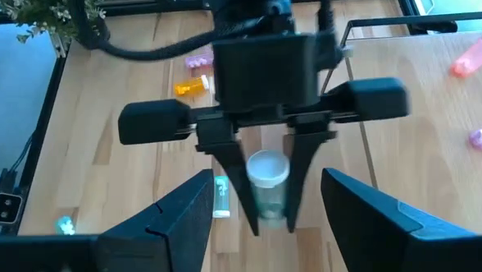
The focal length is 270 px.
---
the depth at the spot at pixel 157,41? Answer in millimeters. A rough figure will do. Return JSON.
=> {"result_mm": 564}
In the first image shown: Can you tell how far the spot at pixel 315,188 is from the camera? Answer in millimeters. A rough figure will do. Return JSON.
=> {"result_mm": 426}
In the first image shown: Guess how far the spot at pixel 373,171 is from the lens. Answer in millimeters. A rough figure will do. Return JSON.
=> {"result_mm": 288}
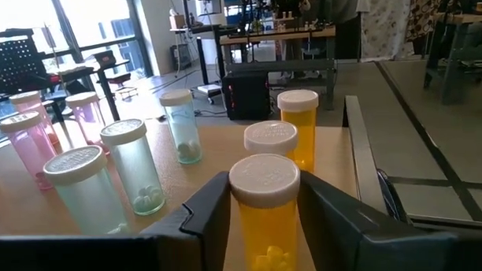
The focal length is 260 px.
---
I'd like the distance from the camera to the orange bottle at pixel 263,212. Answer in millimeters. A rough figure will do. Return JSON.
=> {"result_mm": 89}
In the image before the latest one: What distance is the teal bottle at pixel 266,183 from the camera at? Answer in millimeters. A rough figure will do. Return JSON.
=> {"result_mm": 182}
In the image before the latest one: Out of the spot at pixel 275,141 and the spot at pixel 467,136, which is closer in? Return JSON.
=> {"result": "spot at pixel 467,136"}
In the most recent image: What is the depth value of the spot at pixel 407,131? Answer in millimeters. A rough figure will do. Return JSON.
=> {"result_mm": 2264}
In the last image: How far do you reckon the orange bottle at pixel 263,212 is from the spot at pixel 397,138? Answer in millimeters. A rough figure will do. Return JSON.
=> {"result_mm": 2471}
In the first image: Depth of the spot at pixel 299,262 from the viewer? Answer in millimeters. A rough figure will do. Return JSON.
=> {"result_mm": 390}
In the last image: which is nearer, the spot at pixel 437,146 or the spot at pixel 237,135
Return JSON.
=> {"result": "spot at pixel 237,135"}
